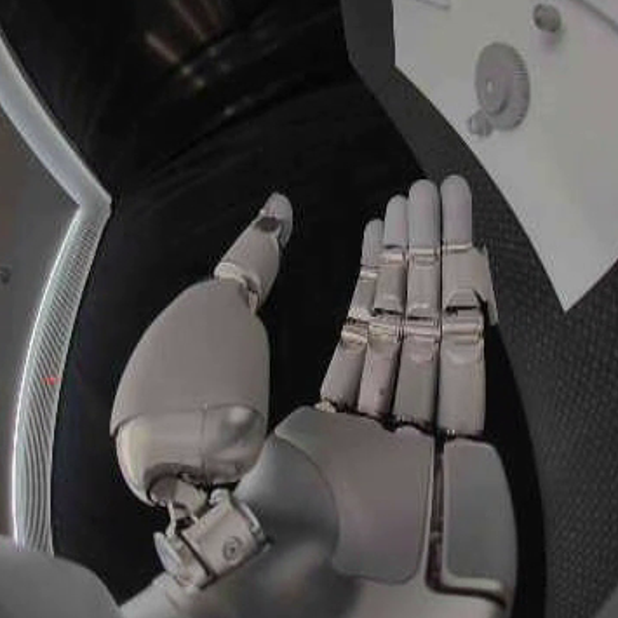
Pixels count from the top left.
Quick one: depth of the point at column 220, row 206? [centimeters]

approximately 106.4 centimeters

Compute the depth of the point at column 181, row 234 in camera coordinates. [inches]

approximately 41.7 inches

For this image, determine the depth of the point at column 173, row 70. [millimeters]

approximately 952 millimeters

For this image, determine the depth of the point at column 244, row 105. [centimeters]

approximately 121.6 centimeters

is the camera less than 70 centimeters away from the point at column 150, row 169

nope

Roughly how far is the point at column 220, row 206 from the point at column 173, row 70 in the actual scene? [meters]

approximately 0.777 meters

